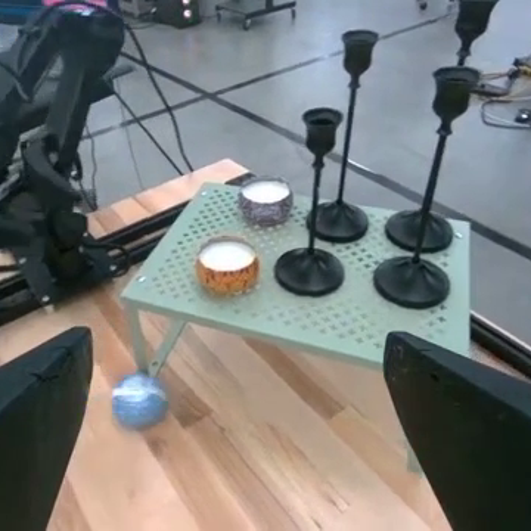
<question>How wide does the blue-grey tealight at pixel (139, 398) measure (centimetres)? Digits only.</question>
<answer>6.1</answer>
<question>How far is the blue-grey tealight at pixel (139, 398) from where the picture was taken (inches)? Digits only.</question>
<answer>20.8</answer>
